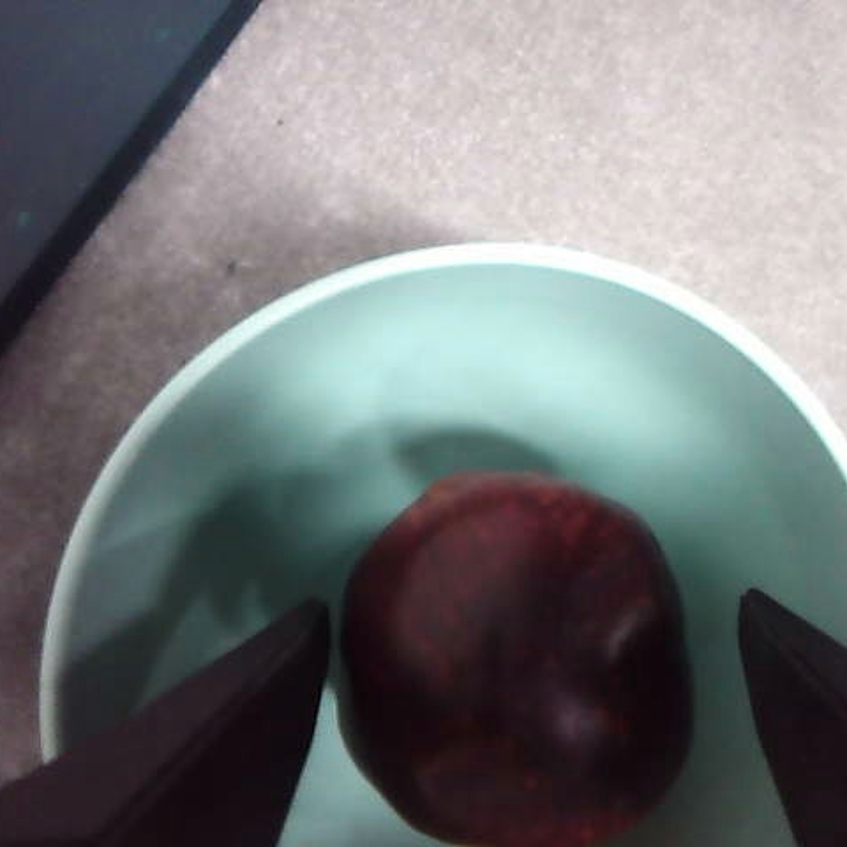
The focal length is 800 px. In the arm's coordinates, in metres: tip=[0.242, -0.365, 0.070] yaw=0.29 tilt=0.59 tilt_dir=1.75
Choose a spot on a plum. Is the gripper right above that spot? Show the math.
Plum: at (516, 662)
Where the gripper would land: (543, 617)
Error right in the image ≈ -0.005 m
Error up in the image ≈ -0.006 m
Image right, in the arm's axes = (cos(yaw), sin(yaw)) = (cos(0.29), sin(0.29)) = (0.958, 0.286)
Image up, in the arm's axes = (-sin(yaw), cos(yaw)) = (-0.286, 0.958)
Move = error right × image right + error up × image up = -0.005 × (0.958, 0.286) + (-0.006) × (-0.286, 0.958) = (-0.003, -0.007) m
Target = tip + move = (0.242, -0.365) + (-0.003, -0.007) = (0.239, -0.372) m
Distance to move = √((-0.003)² + (-0.007)²) = 0.008 m
Lined up (within 0.02 m)? 0.008 < 0.02, so yes
